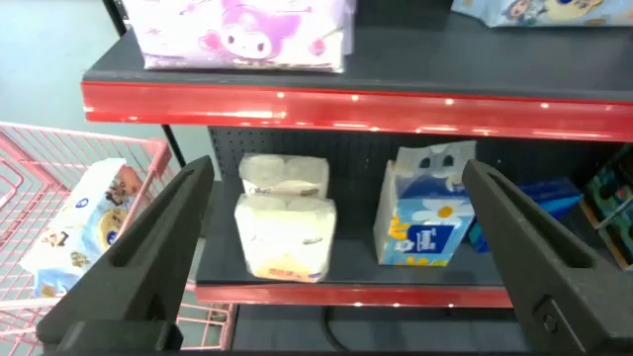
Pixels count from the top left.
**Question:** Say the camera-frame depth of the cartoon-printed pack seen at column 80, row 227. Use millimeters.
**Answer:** Approximately 483 mm

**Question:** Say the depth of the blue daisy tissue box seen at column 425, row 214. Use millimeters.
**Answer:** Approximately 526 mm

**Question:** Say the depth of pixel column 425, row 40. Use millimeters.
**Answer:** Approximately 397 mm

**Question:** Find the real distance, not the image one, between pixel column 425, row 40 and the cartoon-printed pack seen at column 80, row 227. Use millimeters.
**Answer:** Approximately 543 mm

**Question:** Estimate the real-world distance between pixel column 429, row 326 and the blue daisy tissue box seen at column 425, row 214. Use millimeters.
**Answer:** Approximately 581 mm

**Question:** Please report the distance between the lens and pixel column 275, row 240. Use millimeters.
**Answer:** Approximately 539 mm

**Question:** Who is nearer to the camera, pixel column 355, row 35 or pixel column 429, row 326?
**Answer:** Pixel column 355, row 35

